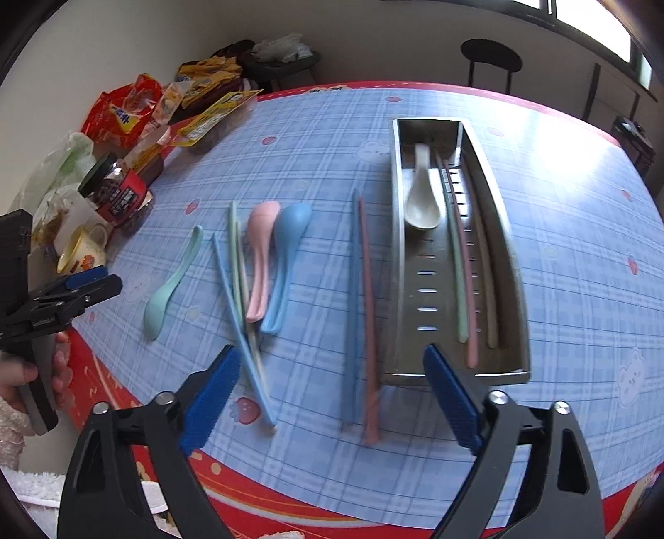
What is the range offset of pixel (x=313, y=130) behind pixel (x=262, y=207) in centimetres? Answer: Estimated 8.5 centimeters.
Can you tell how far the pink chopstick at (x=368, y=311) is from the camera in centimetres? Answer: Close to 19.6 centimeters.
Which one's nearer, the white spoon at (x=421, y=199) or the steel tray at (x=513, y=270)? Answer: The steel tray, it seems.
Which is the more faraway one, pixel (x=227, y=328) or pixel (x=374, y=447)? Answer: I think pixel (x=227, y=328).
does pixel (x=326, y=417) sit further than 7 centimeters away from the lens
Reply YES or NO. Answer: YES.
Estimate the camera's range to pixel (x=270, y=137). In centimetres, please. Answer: I'd say 36.4 centimeters.
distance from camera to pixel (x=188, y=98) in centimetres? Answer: I'd say 61.6 centimeters.
